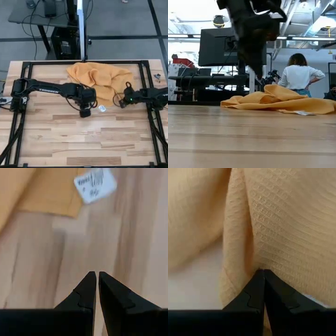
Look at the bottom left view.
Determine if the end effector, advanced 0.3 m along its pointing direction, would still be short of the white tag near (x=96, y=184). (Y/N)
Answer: N
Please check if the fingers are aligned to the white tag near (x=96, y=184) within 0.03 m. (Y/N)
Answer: N
